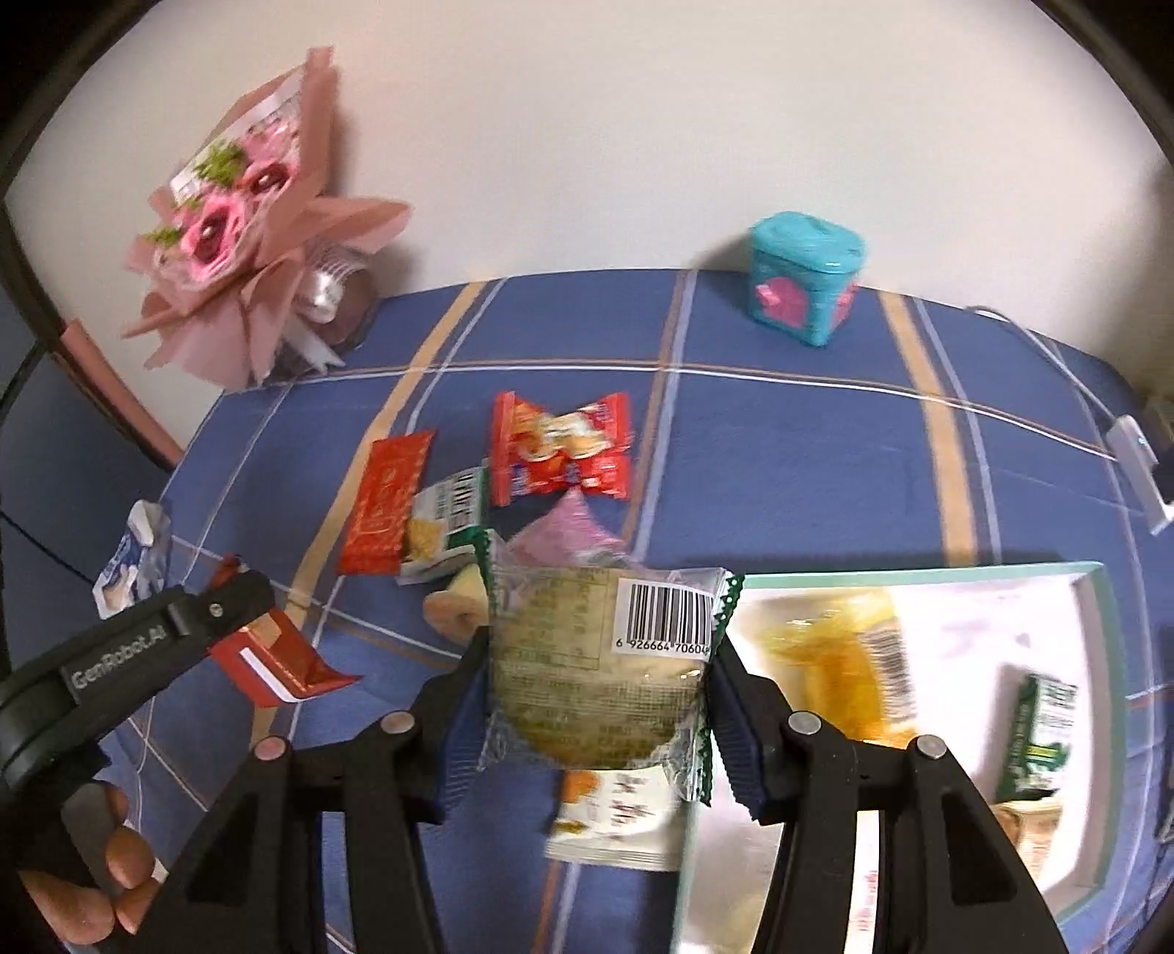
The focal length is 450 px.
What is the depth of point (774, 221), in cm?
27.1
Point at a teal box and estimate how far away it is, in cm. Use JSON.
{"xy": [805, 260], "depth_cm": 25.1}
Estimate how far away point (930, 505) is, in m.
0.227
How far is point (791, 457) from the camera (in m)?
0.262
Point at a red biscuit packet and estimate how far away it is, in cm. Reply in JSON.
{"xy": [540, 452], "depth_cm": 25.4}
